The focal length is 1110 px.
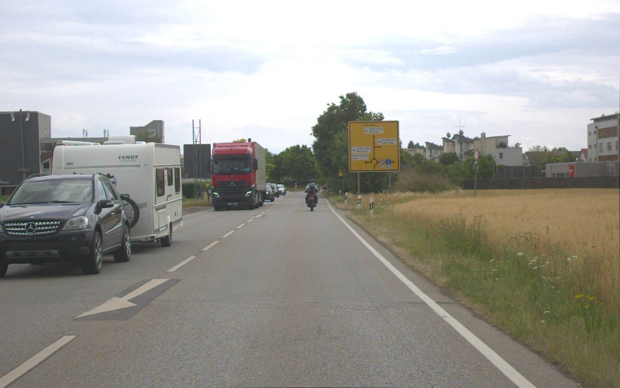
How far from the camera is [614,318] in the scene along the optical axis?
35.0 feet

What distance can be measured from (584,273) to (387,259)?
8.58 m

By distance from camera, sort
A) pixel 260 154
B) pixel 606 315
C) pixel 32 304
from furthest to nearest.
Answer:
1. pixel 260 154
2. pixel 32 304
3. pixel 606 315

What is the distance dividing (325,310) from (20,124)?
19.6 meters

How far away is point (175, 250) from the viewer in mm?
24298

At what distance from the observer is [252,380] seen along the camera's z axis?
8402 millimetres

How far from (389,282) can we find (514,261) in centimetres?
195

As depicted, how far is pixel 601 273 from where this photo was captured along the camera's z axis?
13039 mm

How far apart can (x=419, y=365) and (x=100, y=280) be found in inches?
351

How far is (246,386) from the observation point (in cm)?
816

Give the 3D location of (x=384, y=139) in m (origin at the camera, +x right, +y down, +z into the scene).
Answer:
(5.28, -3.48, 76.87)

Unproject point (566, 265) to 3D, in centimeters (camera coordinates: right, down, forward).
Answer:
(340, 99, 1451)

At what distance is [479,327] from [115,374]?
4.46 metres

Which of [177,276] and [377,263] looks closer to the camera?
[177,276]

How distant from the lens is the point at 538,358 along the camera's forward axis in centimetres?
956

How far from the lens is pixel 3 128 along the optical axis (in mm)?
30439

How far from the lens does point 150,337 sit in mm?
10669

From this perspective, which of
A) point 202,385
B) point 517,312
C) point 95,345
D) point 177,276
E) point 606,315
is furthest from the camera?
point 177,276

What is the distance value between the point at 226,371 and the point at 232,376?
0.69 feet

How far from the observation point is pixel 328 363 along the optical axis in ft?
30.2

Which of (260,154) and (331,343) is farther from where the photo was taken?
(260,154)

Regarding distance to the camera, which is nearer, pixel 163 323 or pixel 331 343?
pixel 331 343

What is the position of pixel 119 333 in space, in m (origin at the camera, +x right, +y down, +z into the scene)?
(-1.87, 1.41, 10.97)
